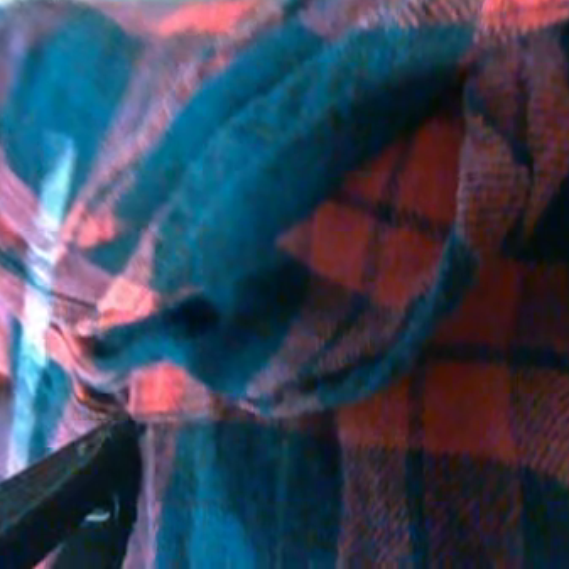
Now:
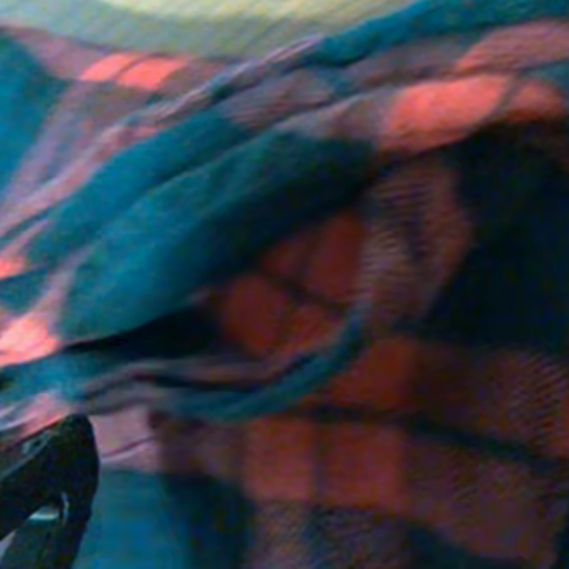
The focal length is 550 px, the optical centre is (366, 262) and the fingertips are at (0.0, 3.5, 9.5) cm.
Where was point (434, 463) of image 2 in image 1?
[548, 398]
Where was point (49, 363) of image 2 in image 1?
[151, 322]
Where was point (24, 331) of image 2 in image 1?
[123, 291]
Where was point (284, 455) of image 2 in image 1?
[381, 401]
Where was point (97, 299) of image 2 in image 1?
[188, 249]
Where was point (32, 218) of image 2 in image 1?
[121, 173]
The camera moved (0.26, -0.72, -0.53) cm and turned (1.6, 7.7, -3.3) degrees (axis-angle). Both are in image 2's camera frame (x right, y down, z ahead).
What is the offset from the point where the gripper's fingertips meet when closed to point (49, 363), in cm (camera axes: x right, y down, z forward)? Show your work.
In image 1: (151, 322)
Lens distortion: small
Corrected for the turn = (151, 322) rotated by (-1.6, -7.7, 3.3) degrees = (56, 326)
Shift in y = 326 - 363 = -37 px
Pixels from centre = 326 - 262 = 64 px
Depth = (focal length · move down - pixels from centre · move ahead) / shift = (550 · (-0.72) - 64 · (-0.53)) / (-37) = (-396 - (-33.92)) / (-37) = -362.08 / (-37) = 9.8 cm
Right of the camera = (x - centre x) · depth / focal length = (49 - 366) · 9.8 / 550 = -5.6 cm
Down from the camera = (y - centre y) · depth / focal length = (363 - 262) · 9.8 / 550 = 1.8 cm
From the fingertips = (right, down, depth) - fingertips = (-5.6, 1.8, 9.8) - (0.0, 3.5, 9.5) = (-5.6, -1.7, 0.3) cm
Between the fingers? no
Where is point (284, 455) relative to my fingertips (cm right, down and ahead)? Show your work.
In image 1: (381, 401)
Lens distortion: small
Corrected for the turn = (381, 401) rotated by (-1.6, -7.7, 3.3) degrees = (298, 417)
Shift in y = 417 - 455 = -38 px
Pixels from centre = 417 - 262 = 155 px
Depth = (focal length · move down - pixels from centre · move ahead) / shift = (550 · (-0.72) - 155 · (-0.53)) / (-38) = (-396 - (-82.15)) / (-38) = -313.85 / (-38) = 8.3 cm
Right of the camera = (x - centre x) · depth / focal length = (284 - 366) · 8.3 / 550 = -1.2 cm
Down from the camera = (y - centre y) · depth / focal length = (455 - 262) · 8.3 / 550 = 2.9 cm
From the fingertips = (right, down, depth) - fingertips = (-1.2, 2.9, 8.3) - (0.0, 3.5, 9.5) = (-1.2, -0.6, -1.2) cm
Between the fingers? maybe
